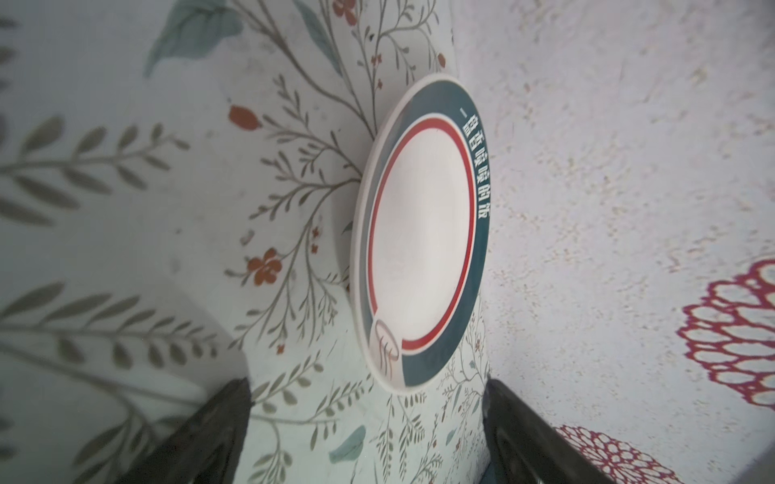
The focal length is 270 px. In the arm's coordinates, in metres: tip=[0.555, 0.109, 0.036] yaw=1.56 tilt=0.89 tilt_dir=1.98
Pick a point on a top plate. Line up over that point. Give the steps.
Top plate: at (421, 224)
Where the gripper would land: (299, 357)
Gap right in the picture ~ 0.090 m
Gap up in the picture ~ 0.049 m
Picture right, in the arm's axes = (cos(yaw), sin(yaw)) = (cos(1.56), sin(1.56)) = (0.011, 1.000)
Picture up, in the arm's axes = (-sin(yaw), cos(yaw)) = (-1.000, 0.011)
Move = gap right * picture right + gap up * picture up = 0.090 * (0.011, 1.000) + 0.049 * (-1.000, 0.011) = (-0.048, 0.091) m
Goal = tip + move = (0.555, 0.109) + (-0.048, 0.091) = (0.507, 0.200) m
Distance to move = sqrt((-0.048)**2 + 0.091**2) = 0.103 m
Lined up before the move (within 0.02 m)? 0.103 >= 0.02, so no
